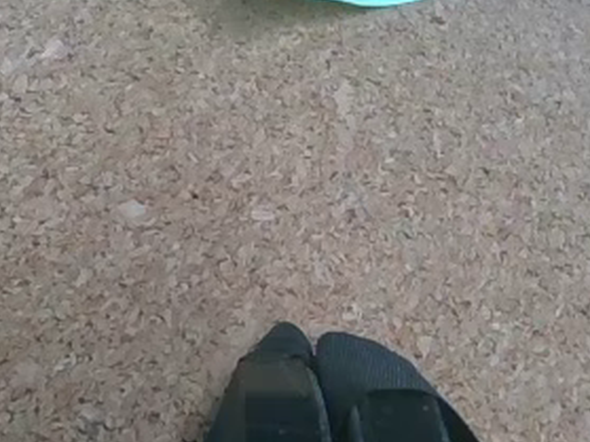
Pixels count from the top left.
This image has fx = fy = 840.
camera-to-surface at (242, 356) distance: 0.102 m
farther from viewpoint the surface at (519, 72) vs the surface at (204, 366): the surface at (519, 72)
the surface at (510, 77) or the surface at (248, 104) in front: the surface at (248, 104)
